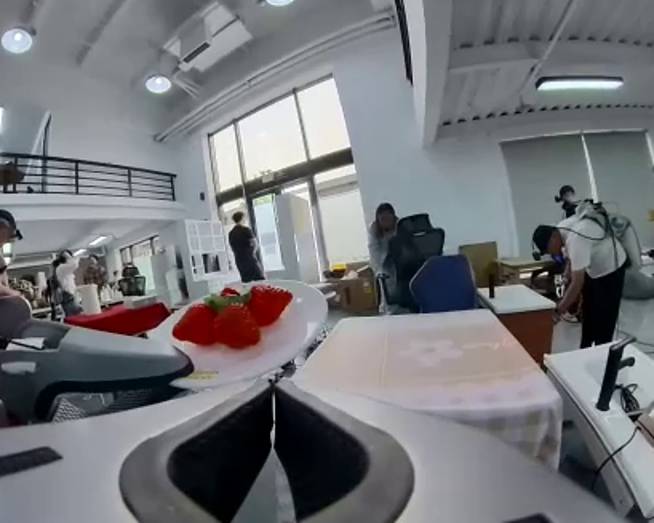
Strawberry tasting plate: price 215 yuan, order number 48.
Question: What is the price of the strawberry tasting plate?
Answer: The strawberry tasting plate costs 215 yuan.

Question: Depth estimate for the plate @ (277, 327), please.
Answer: 0.17 m

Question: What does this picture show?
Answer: It shows a gripper's view of a plate of strawberries in a large white workspace where several people are standing or working.

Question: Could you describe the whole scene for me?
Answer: A robot's gripper is in the foreground of a bright, high-ceilinged room with tall windows, and a white plate of red strawberries sits just beyond it. A table with a pale checked cloth stands nearby, with office chairs behind it. Several people are around the room, including one in a white top bending over on the right.

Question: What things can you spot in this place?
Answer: I can see strawberries, a white plate, a cloth-covered table, office chairs, cardboard boxes, tall windows, a balcony railing and several people.

